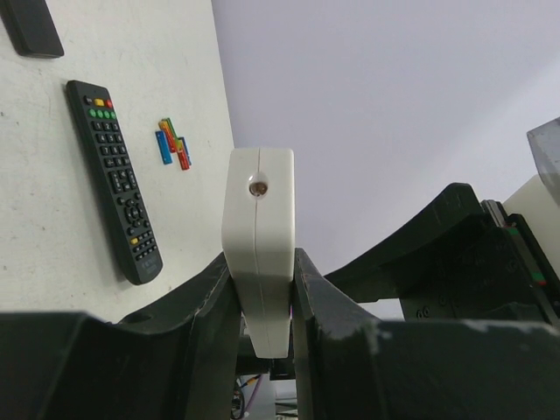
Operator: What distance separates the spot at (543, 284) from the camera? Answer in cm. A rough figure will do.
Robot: 14 cm.
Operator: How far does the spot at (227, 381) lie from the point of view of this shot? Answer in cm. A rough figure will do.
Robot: 10 cm.
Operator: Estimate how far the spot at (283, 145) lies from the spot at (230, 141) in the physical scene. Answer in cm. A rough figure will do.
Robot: 13 cm.
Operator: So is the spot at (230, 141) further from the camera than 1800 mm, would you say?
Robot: No.
